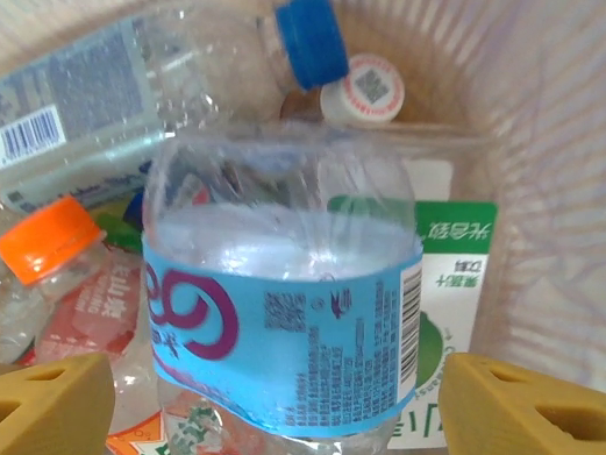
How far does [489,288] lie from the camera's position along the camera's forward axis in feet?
0.49

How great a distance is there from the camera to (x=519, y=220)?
0.14 meters

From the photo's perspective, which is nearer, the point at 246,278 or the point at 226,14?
the point at 246,278

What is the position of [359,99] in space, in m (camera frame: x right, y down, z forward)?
(0.021, -0.048, 0.172)

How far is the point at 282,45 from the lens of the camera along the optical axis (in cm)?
15.8

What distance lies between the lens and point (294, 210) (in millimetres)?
101

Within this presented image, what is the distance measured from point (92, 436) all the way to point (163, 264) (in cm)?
3.6

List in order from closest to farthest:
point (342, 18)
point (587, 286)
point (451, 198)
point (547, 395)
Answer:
point (547, 395) < point (587, 286) < point (451, 198) < point (342, 18)

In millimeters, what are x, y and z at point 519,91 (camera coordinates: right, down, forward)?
(62, -39, 134)

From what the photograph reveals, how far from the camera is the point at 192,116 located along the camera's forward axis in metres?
0.16

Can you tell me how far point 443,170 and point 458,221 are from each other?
0.02 metres

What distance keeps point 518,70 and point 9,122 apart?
17.5cm

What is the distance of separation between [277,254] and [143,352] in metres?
0.09

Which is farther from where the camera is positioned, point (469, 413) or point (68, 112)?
point (68, 112)

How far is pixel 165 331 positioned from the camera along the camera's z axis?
10.7 cm

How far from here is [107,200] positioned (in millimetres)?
174

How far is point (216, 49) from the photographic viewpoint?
0.521 ft

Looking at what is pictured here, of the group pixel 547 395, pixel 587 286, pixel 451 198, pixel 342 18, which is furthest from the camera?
pixel 342 18

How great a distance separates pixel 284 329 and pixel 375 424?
0.03 meters

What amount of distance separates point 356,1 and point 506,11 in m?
0.05

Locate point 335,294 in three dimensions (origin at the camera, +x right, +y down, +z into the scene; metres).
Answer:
(0.007, 0.014, 0.095)

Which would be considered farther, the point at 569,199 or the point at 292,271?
the point at 569,199

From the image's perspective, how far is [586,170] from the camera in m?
0.11
